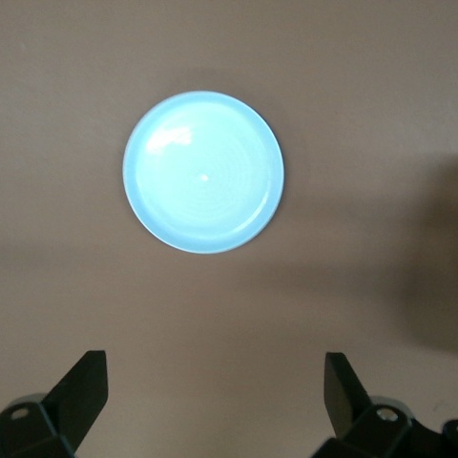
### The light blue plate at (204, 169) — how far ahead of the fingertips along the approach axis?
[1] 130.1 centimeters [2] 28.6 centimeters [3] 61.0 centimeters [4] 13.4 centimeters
[2]

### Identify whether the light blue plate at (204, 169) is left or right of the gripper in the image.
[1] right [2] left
[2]

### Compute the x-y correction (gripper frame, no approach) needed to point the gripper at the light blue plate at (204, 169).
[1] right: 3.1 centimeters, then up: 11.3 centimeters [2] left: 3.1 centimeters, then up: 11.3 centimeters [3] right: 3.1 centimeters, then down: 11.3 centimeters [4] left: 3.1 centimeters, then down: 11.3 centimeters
[2]

